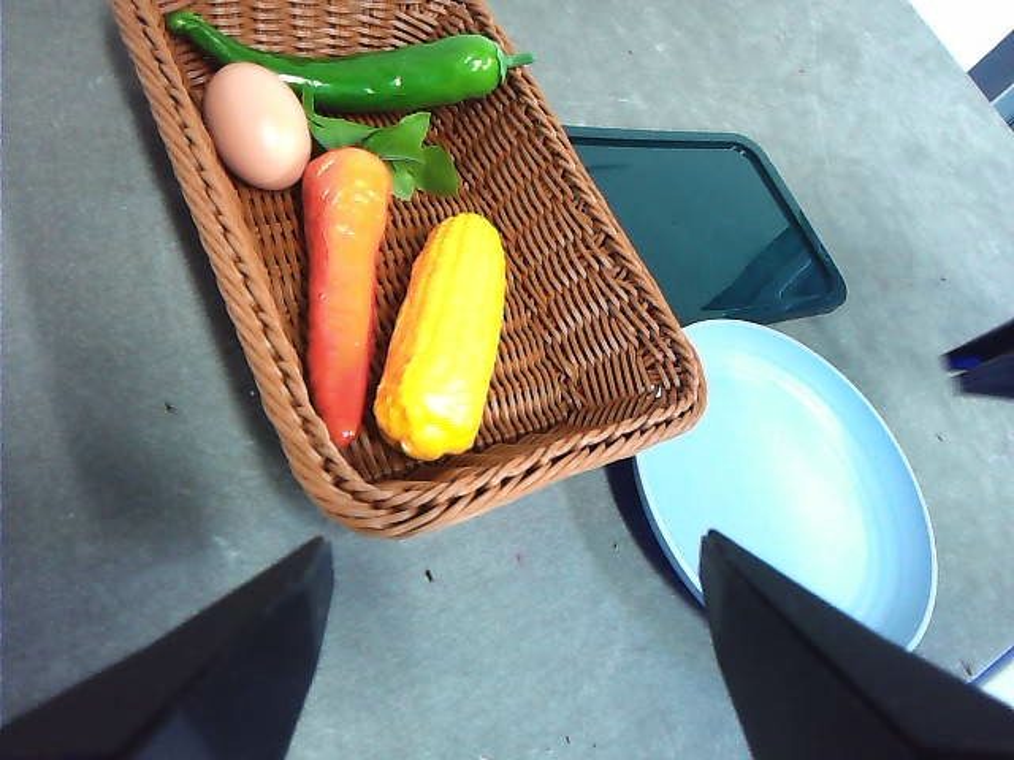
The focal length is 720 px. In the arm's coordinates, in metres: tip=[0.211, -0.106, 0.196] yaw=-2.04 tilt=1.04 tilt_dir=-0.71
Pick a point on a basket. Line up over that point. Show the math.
Basket: pixel (609, 342)
Spot straight below the gripper: (327, 745)
Offset right in the picture ~ 0.104 m
Offset up in the picture ~ 0.182 m
Picture right, in the arm's axes = (cos(yaw), sin(yaw)) = (cos(-2.04), sin(-2.04)) = (-0.452, -0.892)
Picture up, in the arm's axes = (-sin(yaw), cos(yaw)) = (0.892, -0.452)
Move = offset right * picture right + offset up * picture up = 0.104 * (-0.452, -0.892) + 0.182 * (0.892, -0.452) = (0.115, -0.175) m
Target = tip + move = (0.211, -0.106) + (0.115, -0.175) = (0.326, -0.281) m
Length of the move = sqrt(0.115**2 + (-0.175)**2) = 0.209 m
Lined up already (within 0.02 m)? 0.209 >= 0.02, so no
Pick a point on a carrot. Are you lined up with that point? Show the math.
Carrot: pixel (343, 277)
Spot straight below the gripper: (327, 745)
Offset right in the picture ~ -0.030 m (measured in the arm's xy plane; from this camera angle, the point appears right of the landing spot)
Offset up in the picture ~ 0.168 m
Picture right, in the arm's axes = (cos(yaw), sin(yaw)) = (cos(-2.04), sin(-2.04)) = (-0.452, -0.892)
Picture up, in the arm's axes = (-sin(yaw), cos(yaw)) = (0.892, -0.452)
Move = offset right * picture right + offset up * picture up = -0.030 * (-0.452, -0.892) + 0.168 * (0.892, -0.452) = (0.163, -0.049) m
Target = tip + move = (0.211, -0.106) + (0.163, -0.049) = (0.374, -0.155) m
Length of the move = sqrt(0.163**2 + (-0.049)**2) = 0.170 m
Lined up (within 0.02 m)? 0.170 >= 0.02, so no
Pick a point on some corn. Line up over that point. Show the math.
Corn: pixel (444, 336)
Spot straight below the gripper: (327, 745)
Offset right in the picture ~ 0.013 m
Offset up in the picture ~ 0.141 m
Picture right, in the arm's axes = (cos(yaw), sin(yaw)) = (cos(-2.04), sin(-2.04)) = (-0.452, -0.892)
Picture up, in the arm's axes = (-sin(yaw), cos(yaw)) = (0.892, -0.452)
Move = offset right * picture right + offset up * picture up = 0.013 * (-0.452, -0.892) + 0.141 * (0.892, -0.452) = (0.120, -0.075) m
Target = tip + move = (0.211, -0.106) + (0.120, -0.075) = (0.331, -0.181) m
Length of the move = sqrt(0.120**2 + (-0.075)**2) = 0.142 m
Lined up already (within 0.02 m)? 0.142 >= 0.02, so no
